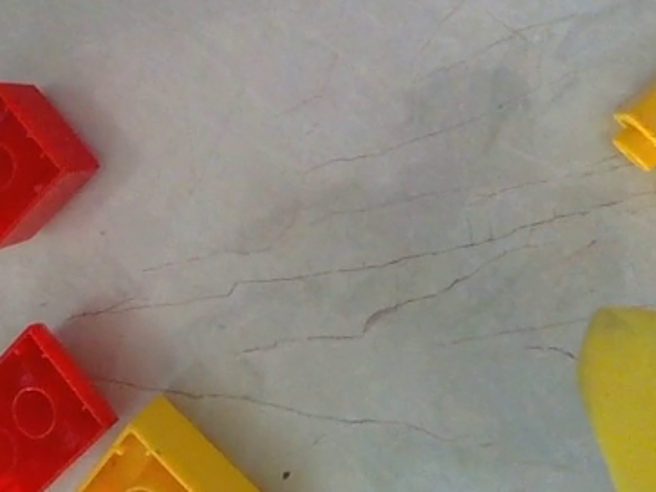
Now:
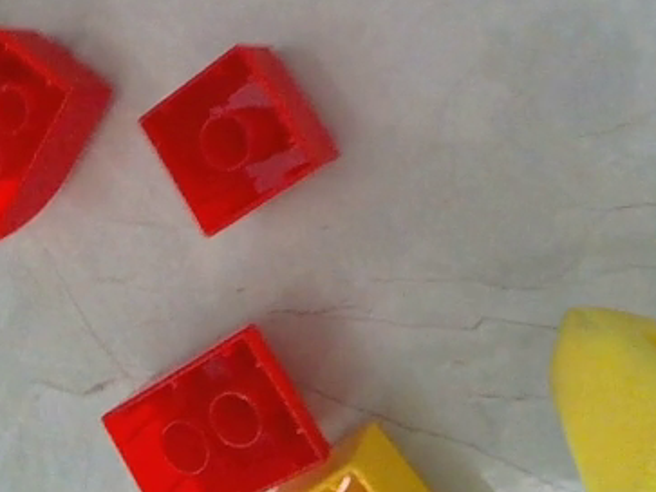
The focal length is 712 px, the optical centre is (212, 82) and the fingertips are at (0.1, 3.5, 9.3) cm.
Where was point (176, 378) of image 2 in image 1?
out of view
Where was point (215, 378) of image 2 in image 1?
[14, 379]
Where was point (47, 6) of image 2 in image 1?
out of view
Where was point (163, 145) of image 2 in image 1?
out of view
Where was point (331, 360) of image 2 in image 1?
[124, 350]
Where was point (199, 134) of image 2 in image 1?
out of view
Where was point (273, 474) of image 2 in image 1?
[69, 454]
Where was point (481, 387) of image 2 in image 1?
[243, 344]
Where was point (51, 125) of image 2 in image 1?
out of view
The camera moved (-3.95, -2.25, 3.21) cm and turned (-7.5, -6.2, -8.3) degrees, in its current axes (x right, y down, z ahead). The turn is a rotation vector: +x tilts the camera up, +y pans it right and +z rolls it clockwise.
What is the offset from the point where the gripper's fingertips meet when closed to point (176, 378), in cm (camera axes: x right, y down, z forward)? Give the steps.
Match in image 1: out of view, so can't triangulate
Depth by eye: about 16.3 cm
Right of the camera = (x - centre x) * depth / focal length = (176 - 212) * 16.3 / 712 = -0.8 cm
Down from the camera = (y - centre y) * depth / focal length = (378 - 82) * 16.3 / 712 = 6.8 cm
Offset = (right, down, depth) - fingertips = (-0.8, 6.8, 16.3) - (0.1, 3.5, 9.3) = (-0.9, 3.3, 7.0) cm
Between the fingers? no
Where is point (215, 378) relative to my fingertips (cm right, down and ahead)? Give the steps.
Match in image 1: (14, 379)
Lens distortion: small
Without the rotation = (14, 379) rotated by (7.5, 6.2, 8.3) degrees = (70, 245)
Parallax in x = 70 - 215 = -145 px
Pixels from centre = 70 - 212 = -142 px
Depth = (focal length * move right - pixels from centre * move ahead) / parallax = (712 * (-3.95) - (-142) * 3.21) / (-145) = (-2812.4 - (-455.82)) / (-145) = -2356.58 / (-145) = 16.3 cm
Right of the camera = (x - centre x) * depth / focal length = (215 - 212) * 16.3 / 712 = 0.1 cm
Down from the camera = (y - centre y) * depth / focal length = (378 - 82) * 16.3 / 712 = 6.8 cm
Offset = (right, down, depth) - fingertips = (0.1, 6.8, 16.3) - (0.1, 3.5, 9.3) = (0.0, 3.3, 7.0) cm
Between the fingers? no
